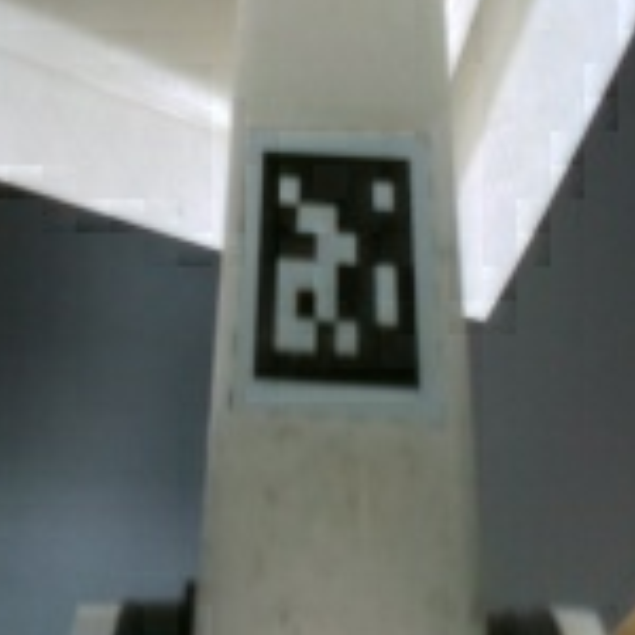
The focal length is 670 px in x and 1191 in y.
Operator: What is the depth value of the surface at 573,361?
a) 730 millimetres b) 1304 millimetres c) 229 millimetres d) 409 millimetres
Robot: c
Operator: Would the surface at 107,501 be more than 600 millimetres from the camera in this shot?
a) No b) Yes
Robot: a
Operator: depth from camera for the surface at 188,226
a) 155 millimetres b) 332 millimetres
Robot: a
